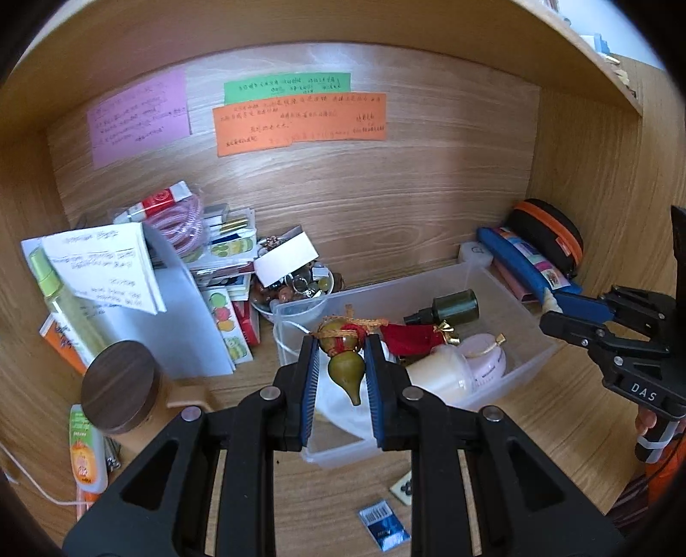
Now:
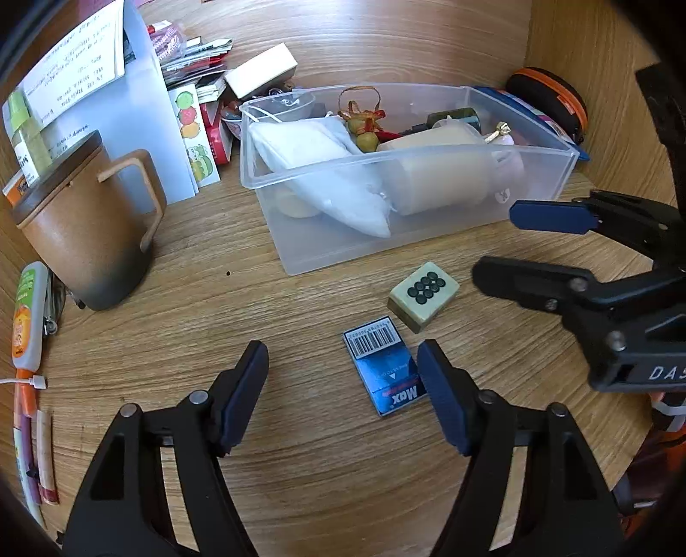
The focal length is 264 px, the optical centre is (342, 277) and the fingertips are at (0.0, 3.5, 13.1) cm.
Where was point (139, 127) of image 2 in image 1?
[182, 331]
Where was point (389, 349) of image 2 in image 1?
[387, 520]
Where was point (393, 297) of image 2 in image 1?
[392, 490]
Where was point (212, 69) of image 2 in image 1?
[241, 273]
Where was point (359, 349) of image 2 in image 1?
[368, 520]
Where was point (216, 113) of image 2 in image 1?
[245, 304]
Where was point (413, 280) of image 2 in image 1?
[405, 480]
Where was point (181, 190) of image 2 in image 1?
[220, 370]
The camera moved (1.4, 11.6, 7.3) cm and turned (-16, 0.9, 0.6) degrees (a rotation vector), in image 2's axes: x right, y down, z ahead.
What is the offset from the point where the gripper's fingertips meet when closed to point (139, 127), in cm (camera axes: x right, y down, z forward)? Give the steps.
In image 1: (182, 331)
Lens distortion: too large to triangulate
Depth by eye ~ 15.4 cm
Right of the camera ~ -18.2 cm
Down from the camera ~ -13.5 cm
From the fingertips = (right, down, depth) - fingertips = (-18.2, -13.5, 15.4) - (0.0, 3.5, 13.1) = (-18.2, -17.0, 2.3) cm
If I closed now, would that point be between the fingertips? no
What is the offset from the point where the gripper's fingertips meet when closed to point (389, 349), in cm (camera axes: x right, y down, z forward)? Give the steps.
In image 1: (387, 520)
Lens distortion: too large to triangulate
Depth by eye ~ 12.5 cm
Right of the camera = (x - centre x) * depth / focal length = (389 - 342) * 12.5 / 264 = 2.2 cm
Down from the camera = (y - centre y) * depth / focal length = (349 - 277) * 12.5 / 264 = 3.4 cm
From the fingertips = (right, down, depth) - fingertips = (2.2, 3.4, 12.5) - (0.0, 3.5, 13.1) = (2.2, -0.1, -0.6) cm
If I closed now, would that point be between the fingertips? maybe
